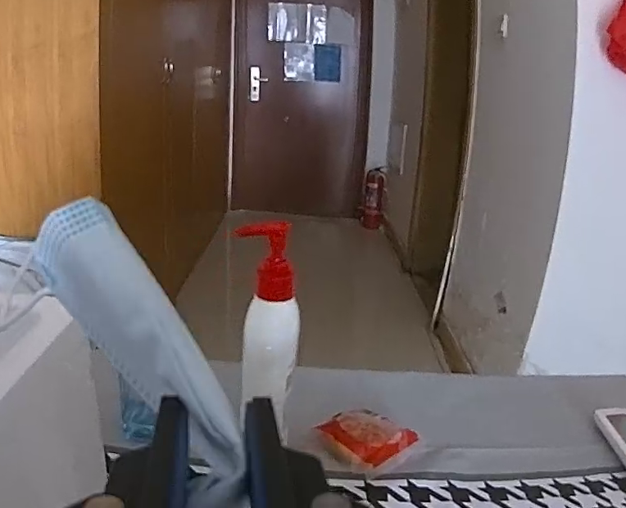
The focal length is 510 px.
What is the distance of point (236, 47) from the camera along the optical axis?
3.547 meters

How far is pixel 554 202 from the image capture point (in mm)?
1289

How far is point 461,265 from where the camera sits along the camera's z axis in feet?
6.742

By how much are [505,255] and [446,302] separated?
24.84 inches

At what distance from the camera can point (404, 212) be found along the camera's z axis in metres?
3.116

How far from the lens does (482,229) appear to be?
185.3 centimetres

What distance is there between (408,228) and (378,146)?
1069mm

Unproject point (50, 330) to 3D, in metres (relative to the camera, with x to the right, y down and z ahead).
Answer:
(-0.144, 0.042, 0.248)

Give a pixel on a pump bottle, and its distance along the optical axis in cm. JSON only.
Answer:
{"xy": [269, 331], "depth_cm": 33.8}

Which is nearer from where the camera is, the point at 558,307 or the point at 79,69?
the point at 79,69

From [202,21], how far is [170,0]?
0.722 m

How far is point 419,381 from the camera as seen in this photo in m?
0.528

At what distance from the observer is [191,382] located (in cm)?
11.1

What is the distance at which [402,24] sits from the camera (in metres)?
3.207

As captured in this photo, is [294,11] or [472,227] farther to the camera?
[294,11]

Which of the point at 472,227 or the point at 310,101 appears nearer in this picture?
the point at 472,227

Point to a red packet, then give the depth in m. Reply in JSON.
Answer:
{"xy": [366, 438], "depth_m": 0.400}

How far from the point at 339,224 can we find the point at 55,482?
3.610 meters

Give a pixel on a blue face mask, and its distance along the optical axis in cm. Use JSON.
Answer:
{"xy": [133, 315], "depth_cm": 11.7}

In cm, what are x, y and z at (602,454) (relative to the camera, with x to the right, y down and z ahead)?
(30.5, 19.2, 42.0)
